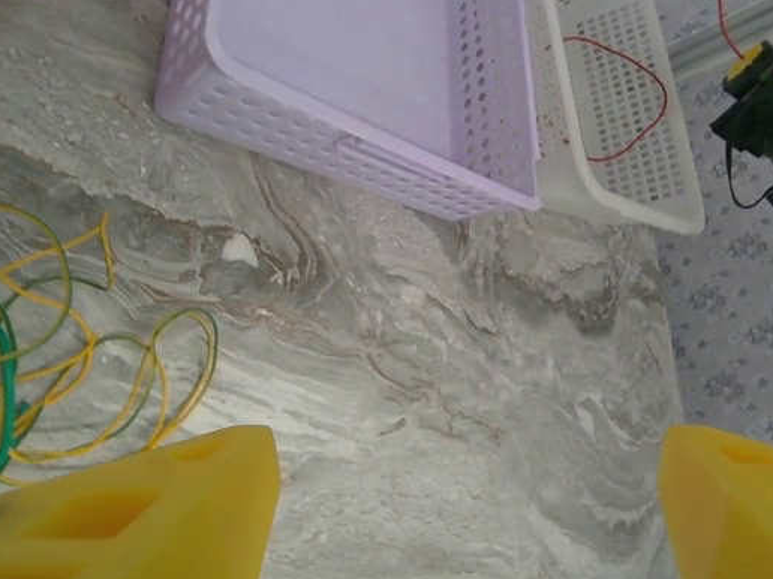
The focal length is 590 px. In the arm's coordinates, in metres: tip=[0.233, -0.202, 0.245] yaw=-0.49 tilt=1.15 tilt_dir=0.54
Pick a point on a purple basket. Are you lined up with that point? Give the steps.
Purple basket: at (348, 14)
Going straight down, the gripper lands at: (28, 493)
Gap right in the picture ≈ 0.110 m
Gap up in the picture ≈ 0.338 m
Picture right, in the arm's axes = (cos(yaw), sin(yaw)) = (cos(-0.49), sin(-0.49)) = (0.882, -0.471)
Picture up, in the arm's axes = (-sin(yaw), cos(yaw)) = (0.471, 0.882)
Move = gap right × picture right + gap up × picture up = 0.110 × (0.882, -0.471) + 0.338 × (0.471, 0.882) = (0.256, 0.246) m
Goal = tip + move = (0.233, -0.202) + (0.256, 0.246) = (0.489, 0.044) m
Length of the move = √(0.256² + 0.246²) = 0.355 m
Lined up (within 0.02 m)? 0.355 ≥ 0.02, so no
